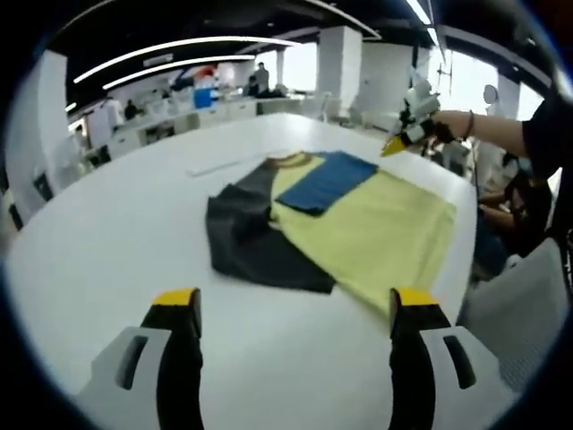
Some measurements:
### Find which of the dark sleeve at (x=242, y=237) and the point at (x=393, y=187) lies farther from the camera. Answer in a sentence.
My answer is the point at (x=393, y=187).

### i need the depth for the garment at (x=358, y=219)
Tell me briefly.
29.7 cm or so.

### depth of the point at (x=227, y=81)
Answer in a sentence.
The depth is 457.1 cm.

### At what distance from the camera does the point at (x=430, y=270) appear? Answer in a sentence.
I'd say 21.1 cm.

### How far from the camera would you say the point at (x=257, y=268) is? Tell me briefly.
22.1 cm from the camera.

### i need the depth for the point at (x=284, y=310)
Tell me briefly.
Somewhere near 18.0 cm.

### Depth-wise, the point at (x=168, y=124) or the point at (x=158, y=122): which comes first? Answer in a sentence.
The point at (x=158, y=122) is nearer the lens.

